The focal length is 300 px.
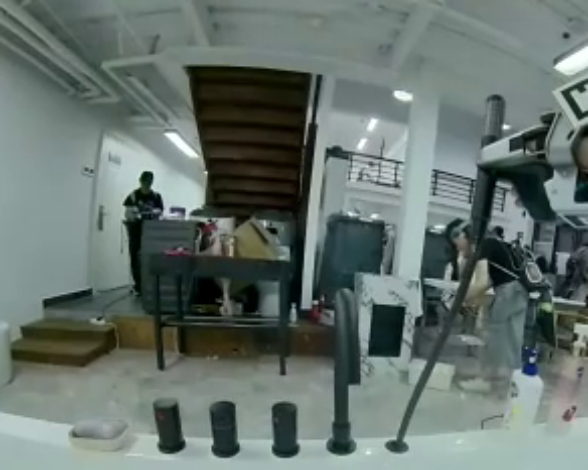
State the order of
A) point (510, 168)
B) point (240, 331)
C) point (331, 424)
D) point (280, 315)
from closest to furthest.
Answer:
point (510, 168)
point (331, 424)
point (280, 315)
point (240, 331)

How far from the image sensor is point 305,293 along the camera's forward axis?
9.156 feet

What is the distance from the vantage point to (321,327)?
252.2 centimetres

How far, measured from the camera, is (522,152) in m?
0.287

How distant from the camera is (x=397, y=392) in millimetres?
1786

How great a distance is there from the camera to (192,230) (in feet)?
9.004

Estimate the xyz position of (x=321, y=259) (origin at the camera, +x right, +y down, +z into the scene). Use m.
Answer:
(0.260, 0.231, 3.036)

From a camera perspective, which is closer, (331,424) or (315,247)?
(331,424)

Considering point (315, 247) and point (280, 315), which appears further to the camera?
point (315, 247)

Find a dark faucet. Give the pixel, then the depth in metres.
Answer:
[347,374], 0.262 metres

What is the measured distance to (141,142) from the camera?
4765 mm

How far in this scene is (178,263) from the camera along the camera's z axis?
84.91 inches

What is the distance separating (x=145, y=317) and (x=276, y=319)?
1.186 m

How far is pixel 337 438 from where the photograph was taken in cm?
42.3

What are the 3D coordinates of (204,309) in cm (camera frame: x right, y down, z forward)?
(-75.7, 58.2, 254.1)

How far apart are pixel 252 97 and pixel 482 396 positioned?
3.548 metres

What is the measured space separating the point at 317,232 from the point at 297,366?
1.405 meters

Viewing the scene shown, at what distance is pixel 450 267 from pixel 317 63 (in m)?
2.239
